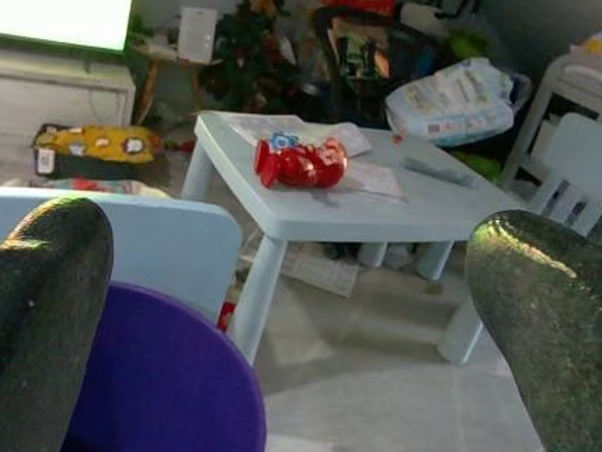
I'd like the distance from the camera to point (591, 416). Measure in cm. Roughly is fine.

7 cm.

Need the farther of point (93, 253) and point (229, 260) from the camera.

Point (229, 260).

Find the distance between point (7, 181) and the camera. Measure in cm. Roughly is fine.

168 cm.

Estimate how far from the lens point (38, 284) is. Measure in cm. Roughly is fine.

7 cm.

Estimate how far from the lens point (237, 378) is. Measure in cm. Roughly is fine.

53 cm.

